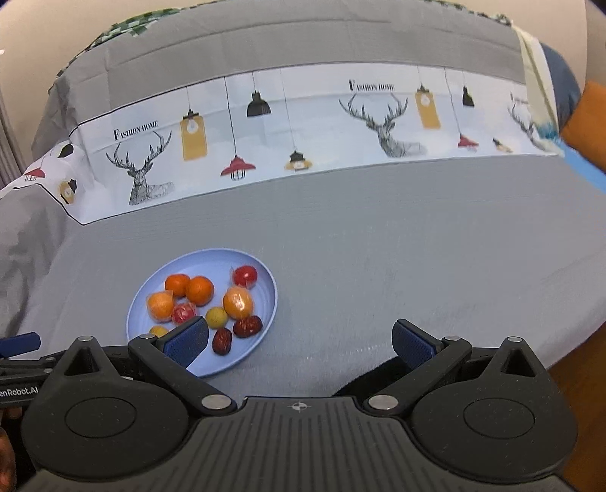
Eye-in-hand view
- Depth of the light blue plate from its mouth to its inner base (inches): 0.8
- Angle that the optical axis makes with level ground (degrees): 41
